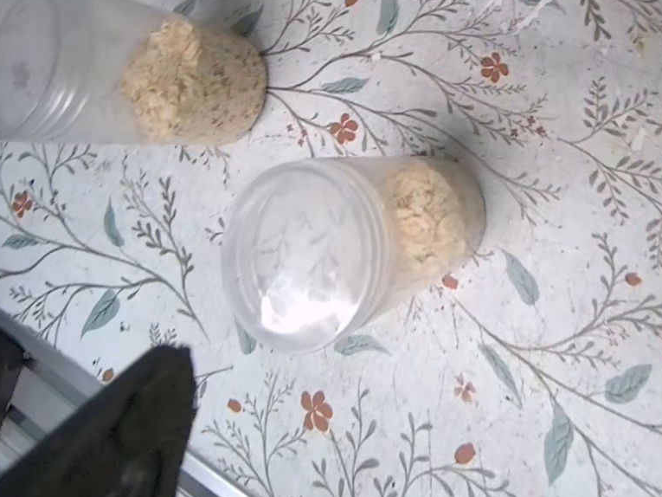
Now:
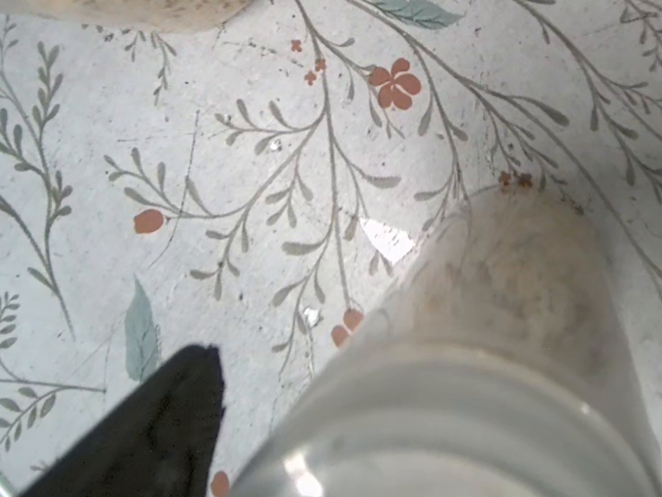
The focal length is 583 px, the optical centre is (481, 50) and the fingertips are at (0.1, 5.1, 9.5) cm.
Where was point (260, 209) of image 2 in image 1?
[291, 227]
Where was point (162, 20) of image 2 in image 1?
[214, 132]
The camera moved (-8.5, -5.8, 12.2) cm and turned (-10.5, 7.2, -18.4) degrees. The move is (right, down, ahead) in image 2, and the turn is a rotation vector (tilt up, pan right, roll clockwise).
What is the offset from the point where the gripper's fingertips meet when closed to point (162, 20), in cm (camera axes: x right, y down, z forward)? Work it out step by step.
In image 1: (214, 132)
Lens distortion: small, but non-square pixels can throw off triangulation
Estimated depth ≈ 16.0 cm
Right of the camera = (x - centre x) · depth / focal length = (162 - 481) · 16.0 / 583 = -8.8 cm
Down from the camera = (y - centre y) · depth / focal length = (20 - 50) · 16.0 / 583 = -0.8 cm
From the fingertips = (right, down, depth) - fingertips = (-8.8, -0.8, 16.0) - (0.1, 5.1, 9.5) = (-8.9, -5.9, 6.5) cm
Between the fingers? no
